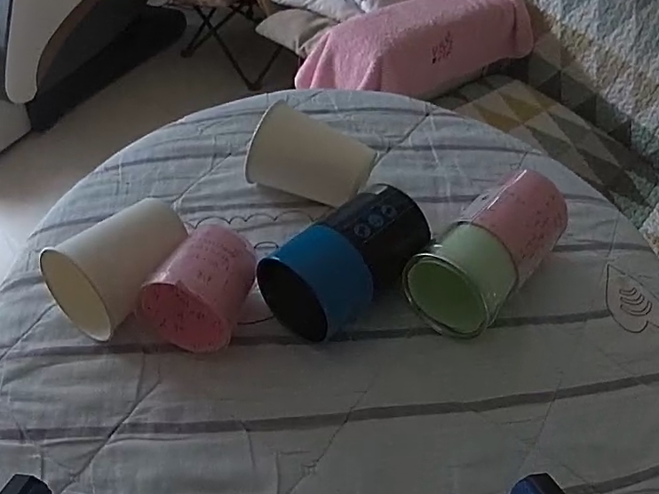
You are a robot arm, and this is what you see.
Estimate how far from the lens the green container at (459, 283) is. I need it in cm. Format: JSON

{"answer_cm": 32.8}

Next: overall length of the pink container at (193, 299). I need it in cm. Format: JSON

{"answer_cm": 8.2}

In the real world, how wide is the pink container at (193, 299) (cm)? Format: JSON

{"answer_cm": 5.5}

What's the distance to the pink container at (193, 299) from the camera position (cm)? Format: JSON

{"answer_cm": 31.6}

